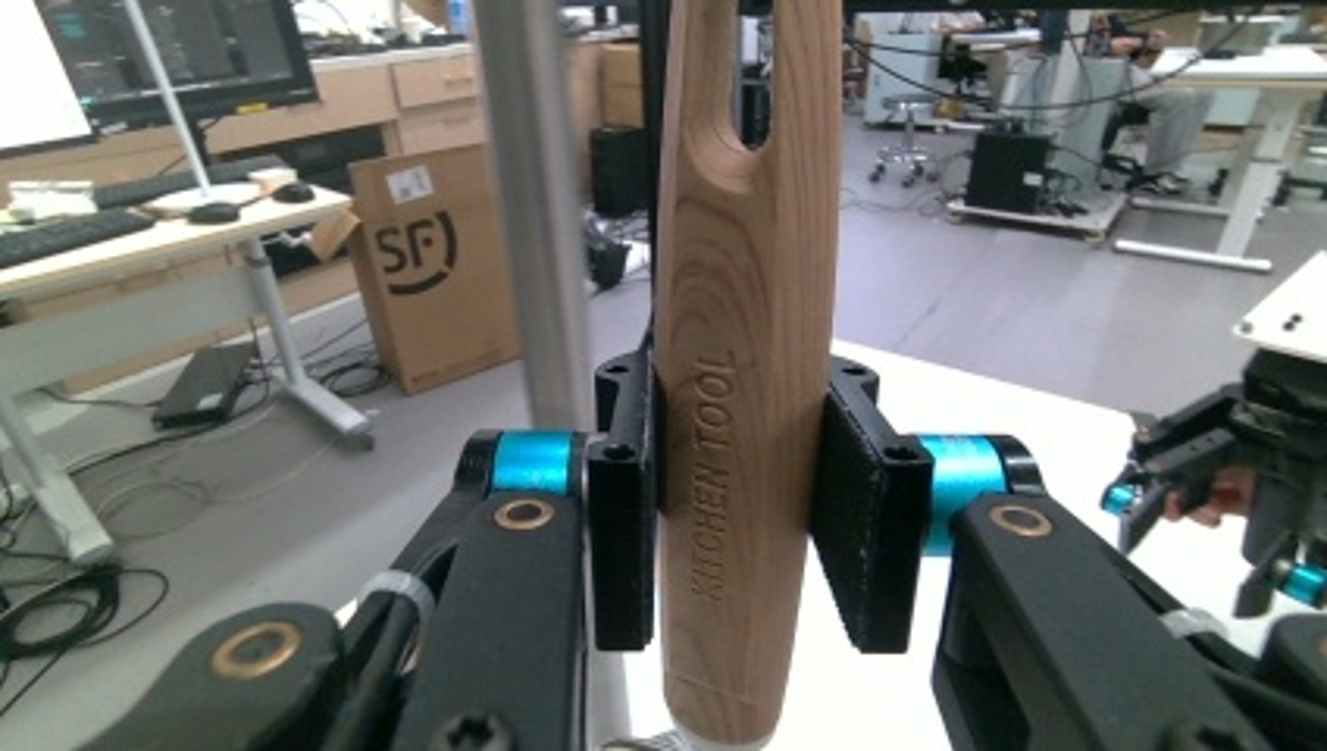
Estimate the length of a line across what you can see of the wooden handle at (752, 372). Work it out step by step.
Actual size ≈ 2.2 cm
Edges: (659, 370), (824, 375)
Apparent size = √((824 − 659)² + (375 − 370)²) = 165 px
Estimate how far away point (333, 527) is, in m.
1.450
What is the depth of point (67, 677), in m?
1.129
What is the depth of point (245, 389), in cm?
194.5
